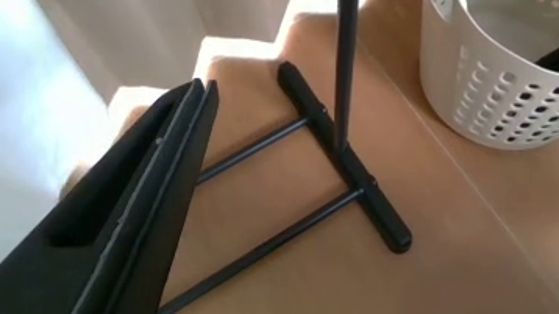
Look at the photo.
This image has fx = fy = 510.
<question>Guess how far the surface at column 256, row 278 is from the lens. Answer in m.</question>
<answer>About 0.845 m</answer>
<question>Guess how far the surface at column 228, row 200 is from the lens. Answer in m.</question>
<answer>About 0.899 m</answer>
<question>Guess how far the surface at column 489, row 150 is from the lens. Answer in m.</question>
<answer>About 0.892 m</answer>
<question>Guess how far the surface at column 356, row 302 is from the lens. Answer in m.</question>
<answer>About 0.815 m</answer>
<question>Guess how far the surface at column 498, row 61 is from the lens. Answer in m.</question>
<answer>About 0.620 m</answer>
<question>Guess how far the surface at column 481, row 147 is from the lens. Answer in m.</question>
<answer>About 0.895 m</answer>
